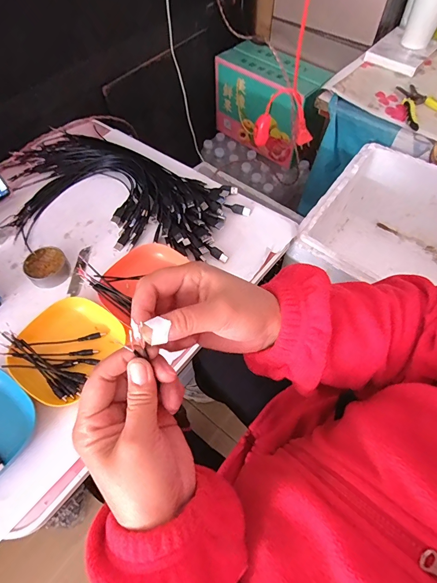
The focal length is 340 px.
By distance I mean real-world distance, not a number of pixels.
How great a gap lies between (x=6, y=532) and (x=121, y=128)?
77.8 centimetres

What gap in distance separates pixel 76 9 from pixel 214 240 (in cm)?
54.2

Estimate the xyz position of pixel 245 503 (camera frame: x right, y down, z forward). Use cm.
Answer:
(2.4, 19.1, 30.7)

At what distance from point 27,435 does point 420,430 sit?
1.422ft

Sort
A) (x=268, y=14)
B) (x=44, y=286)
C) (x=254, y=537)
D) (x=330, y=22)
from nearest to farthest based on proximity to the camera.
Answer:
(x=254, y=537)
(x=44, y=286)
(x=330, y=22)
(x=268, y=14)

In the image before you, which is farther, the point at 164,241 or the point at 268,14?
the point at 268,14

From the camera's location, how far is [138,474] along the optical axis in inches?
8.48

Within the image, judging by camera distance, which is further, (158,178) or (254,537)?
(158,178)

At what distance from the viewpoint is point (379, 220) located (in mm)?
852

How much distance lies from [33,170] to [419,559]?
779 millimetres

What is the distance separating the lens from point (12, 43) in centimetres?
64.9

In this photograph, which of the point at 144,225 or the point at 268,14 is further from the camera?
the point at 268,14

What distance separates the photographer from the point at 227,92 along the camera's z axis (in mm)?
1061

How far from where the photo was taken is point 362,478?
0.774 feet

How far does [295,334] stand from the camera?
274 mm

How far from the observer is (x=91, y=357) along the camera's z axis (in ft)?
1.555

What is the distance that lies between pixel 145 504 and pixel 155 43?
3.050 feet

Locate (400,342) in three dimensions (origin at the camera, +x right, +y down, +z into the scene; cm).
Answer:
(16.8, 4.7, 31.5)

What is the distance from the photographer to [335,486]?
24.8 cm

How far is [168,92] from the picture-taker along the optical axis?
0.910 meters

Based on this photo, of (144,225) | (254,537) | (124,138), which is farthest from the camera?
(124,138)

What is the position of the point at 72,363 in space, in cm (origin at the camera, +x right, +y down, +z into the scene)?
(-20.0, 9.8, 46.8)

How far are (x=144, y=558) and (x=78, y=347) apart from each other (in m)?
0.324
